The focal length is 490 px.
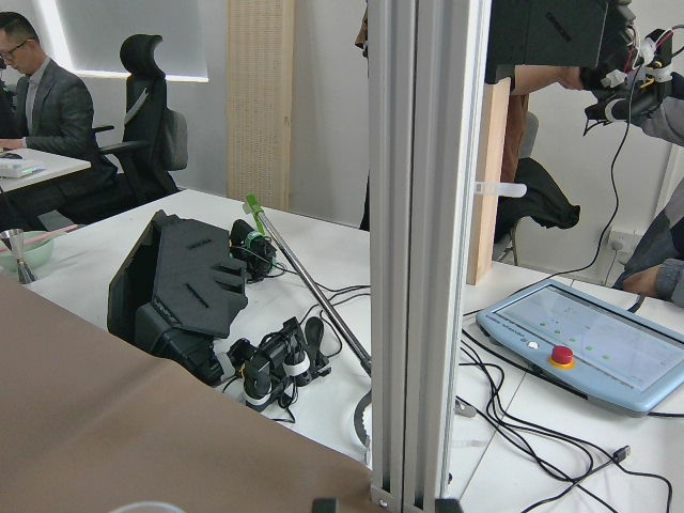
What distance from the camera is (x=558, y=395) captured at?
0.734 m

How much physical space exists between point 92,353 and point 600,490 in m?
0.677

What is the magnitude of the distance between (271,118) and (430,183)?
94.66 inches

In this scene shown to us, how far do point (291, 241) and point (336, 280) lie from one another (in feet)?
0.773

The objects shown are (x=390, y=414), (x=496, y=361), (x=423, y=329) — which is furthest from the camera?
(x=496, y=361)

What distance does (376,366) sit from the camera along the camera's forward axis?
0.392 m

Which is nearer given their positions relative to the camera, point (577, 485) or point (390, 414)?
point (390, 414)

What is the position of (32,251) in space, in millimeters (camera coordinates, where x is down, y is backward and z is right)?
(-7, -1118, -704)

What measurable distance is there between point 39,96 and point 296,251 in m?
2.031

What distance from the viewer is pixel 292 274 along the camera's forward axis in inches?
43.12

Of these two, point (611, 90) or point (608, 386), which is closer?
point (608, 386)

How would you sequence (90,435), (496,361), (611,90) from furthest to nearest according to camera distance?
(611,90)
(496,361)
(90,435)

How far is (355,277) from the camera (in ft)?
3.528

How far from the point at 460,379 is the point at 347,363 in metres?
0.180

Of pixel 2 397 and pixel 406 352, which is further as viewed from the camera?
pixel 2 397

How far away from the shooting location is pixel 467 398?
736mm

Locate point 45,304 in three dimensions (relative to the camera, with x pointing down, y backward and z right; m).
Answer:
(0.080, -0.807, -0.487)

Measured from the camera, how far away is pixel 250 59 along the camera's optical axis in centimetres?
249.0

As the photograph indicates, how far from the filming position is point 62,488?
492 mm

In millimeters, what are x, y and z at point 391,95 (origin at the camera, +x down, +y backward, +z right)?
(-98, -303, 30)

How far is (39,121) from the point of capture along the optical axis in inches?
97.94

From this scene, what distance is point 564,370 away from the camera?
28.93 inches

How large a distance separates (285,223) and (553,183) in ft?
3.861
